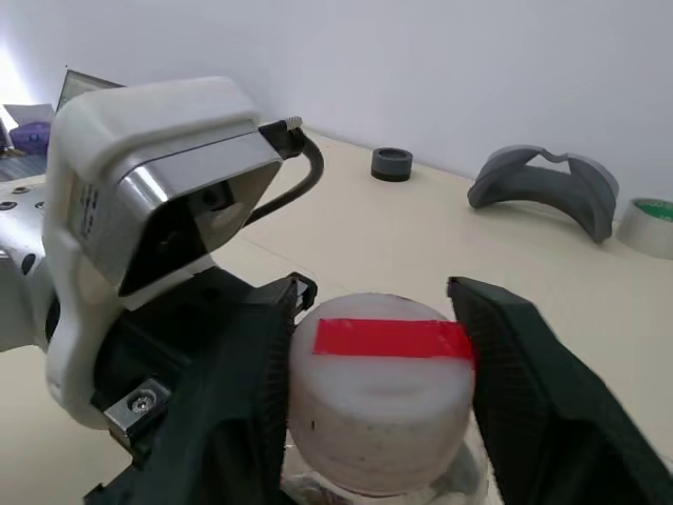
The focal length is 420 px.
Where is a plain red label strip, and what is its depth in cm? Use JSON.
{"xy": [342, 337], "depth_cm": 8.2}
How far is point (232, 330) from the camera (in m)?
0.073
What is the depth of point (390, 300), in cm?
9.0
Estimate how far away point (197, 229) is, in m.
0.103
